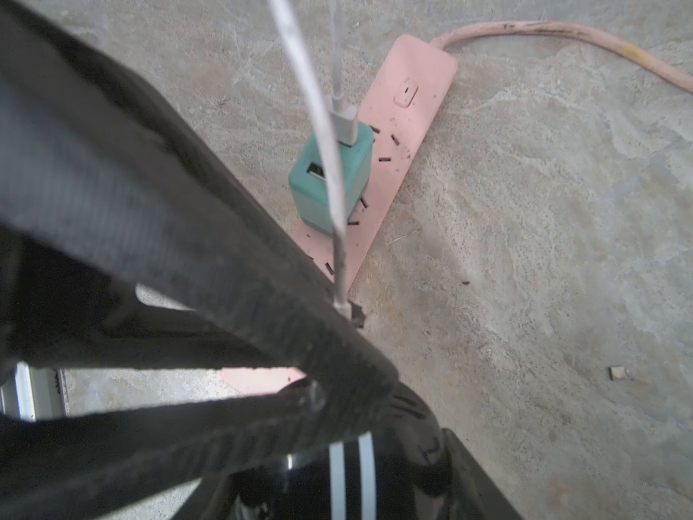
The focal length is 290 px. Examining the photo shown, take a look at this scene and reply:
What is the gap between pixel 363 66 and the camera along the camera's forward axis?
0.751 feet

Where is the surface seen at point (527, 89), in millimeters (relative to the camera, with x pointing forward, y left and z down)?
(226, -136, -118)

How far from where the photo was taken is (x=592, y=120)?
22.2cm

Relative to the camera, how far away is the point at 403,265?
19.9 centimetres

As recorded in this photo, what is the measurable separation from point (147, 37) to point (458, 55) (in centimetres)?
24.0

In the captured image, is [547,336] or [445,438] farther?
[547,336]

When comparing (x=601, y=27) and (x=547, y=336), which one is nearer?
(x=547, y=336)

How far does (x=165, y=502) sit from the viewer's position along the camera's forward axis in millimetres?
168

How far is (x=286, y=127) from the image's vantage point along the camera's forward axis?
21.8cm

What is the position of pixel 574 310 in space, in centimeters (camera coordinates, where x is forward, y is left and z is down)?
(19.5, -15.3, 3.2)

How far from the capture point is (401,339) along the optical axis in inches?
7.45

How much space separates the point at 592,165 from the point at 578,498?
8.14 inches

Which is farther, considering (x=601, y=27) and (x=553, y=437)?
(x=601, y=27)

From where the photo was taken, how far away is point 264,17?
23.7 centimetres

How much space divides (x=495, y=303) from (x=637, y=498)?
0.448ft

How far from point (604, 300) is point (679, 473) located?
0.105m

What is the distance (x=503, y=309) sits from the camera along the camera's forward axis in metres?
0.194

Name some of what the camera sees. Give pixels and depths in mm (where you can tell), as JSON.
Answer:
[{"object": "pink power strip", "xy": [405, 112], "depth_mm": 188}, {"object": "teal adapter", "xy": [355, 172], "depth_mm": 133}, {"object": "white cable", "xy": [344, 128]}, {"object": "electric shaver", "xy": [348, 473]}]
